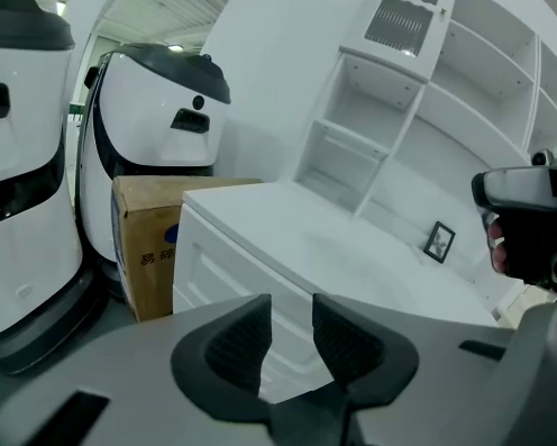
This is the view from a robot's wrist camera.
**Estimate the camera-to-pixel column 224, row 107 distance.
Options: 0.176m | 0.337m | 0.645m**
0.645m

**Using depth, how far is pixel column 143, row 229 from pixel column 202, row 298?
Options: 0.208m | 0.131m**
0.208m

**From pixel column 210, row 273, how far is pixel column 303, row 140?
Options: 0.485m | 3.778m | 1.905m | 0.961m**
0.485m

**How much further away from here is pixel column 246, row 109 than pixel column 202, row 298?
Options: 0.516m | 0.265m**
0.516m

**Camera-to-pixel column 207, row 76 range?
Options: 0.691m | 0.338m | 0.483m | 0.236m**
0.483m

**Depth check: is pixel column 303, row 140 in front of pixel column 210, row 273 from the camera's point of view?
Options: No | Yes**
No

